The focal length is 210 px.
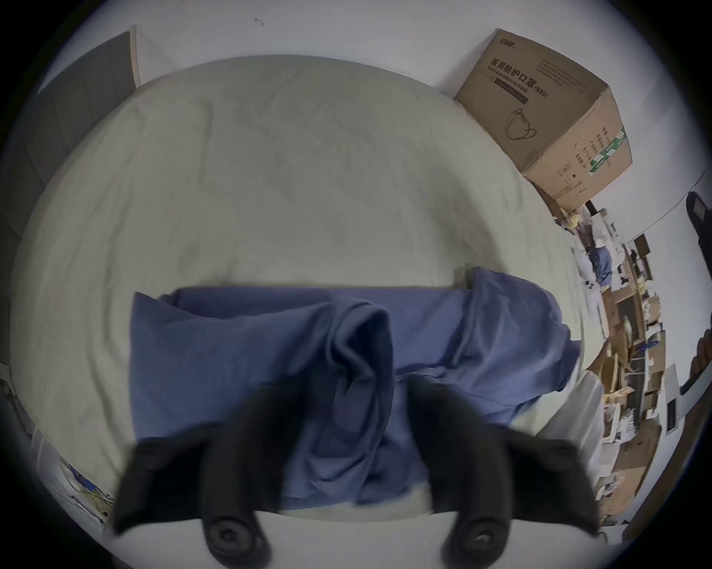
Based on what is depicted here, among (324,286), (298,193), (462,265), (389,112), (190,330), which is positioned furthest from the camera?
(389,112)

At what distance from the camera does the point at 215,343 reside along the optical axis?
107mm

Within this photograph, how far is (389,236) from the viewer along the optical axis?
0.654ft

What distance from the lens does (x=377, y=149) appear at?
0.25 m

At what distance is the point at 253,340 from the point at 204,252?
9.3 centimetres

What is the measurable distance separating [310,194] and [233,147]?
0.420 ft

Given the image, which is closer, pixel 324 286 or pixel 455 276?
pixel 324 286

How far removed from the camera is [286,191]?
0.610 ft

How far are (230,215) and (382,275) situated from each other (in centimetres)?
14.9

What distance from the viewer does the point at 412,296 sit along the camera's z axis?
0.17 meters

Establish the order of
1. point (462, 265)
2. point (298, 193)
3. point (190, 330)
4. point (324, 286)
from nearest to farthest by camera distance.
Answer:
point (190, 330) → point (324, 286) → point (298, 193) → point (462, 265)

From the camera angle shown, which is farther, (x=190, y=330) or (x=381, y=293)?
(x=381, y=293)

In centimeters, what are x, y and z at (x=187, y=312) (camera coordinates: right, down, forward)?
(-12.2, 1.9, 12.0)

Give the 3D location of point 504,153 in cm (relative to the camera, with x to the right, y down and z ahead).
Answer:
(49.0, -44.0, 49.5)

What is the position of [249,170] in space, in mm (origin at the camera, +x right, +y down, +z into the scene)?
(-114, -121, 184)

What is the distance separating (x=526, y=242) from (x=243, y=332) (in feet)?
1.41

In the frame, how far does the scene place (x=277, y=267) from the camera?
158 mm

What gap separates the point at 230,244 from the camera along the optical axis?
15.3cm

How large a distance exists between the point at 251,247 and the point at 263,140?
159mm

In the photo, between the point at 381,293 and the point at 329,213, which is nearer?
the point at 381,293

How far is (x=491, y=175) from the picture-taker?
350 millimetres

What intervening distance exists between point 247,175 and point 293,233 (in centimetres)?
9.2

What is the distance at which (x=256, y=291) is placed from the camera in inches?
5.51
